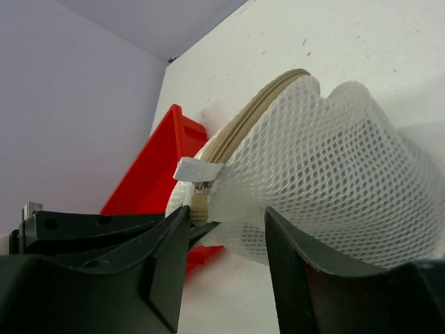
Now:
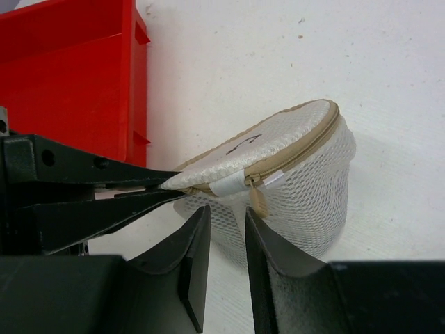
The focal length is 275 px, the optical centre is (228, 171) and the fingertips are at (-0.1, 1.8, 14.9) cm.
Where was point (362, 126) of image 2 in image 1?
[407, 89]
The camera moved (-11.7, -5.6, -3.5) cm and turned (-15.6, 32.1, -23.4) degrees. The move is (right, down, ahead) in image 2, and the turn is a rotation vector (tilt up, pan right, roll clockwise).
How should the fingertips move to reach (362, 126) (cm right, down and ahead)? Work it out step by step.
Match in image 1: (407, 89)
Lens distortion: small
Without the rotation = (407, 89) rotated by (15.6, -32.1, 23.4) degrees = (271, 68)
Shift in x = 271 - 362 = -91 px
Pixels from centre = 271 - 228 = 43 px
Depth = (focal length · move right - pixels from centre · move ahead) / shift = (275 · (-11.7) - 43 · (-3.5)) / (-91) = (-3217.5 - (-150.5)) / (-91) = -3067 / (-91) = 33.7 cm
Right of the camera ≈ 16.7 cm
Down from the camera ≈ -5.6 cm
From the fingertips = (right, down, depth) - fingertips = (16.7, -5.6, 33.7) - (-0.1, 1.8, 14.9) = (16.8, -7.4, 18.8) cm
Would closing now pinch that exact spot? no
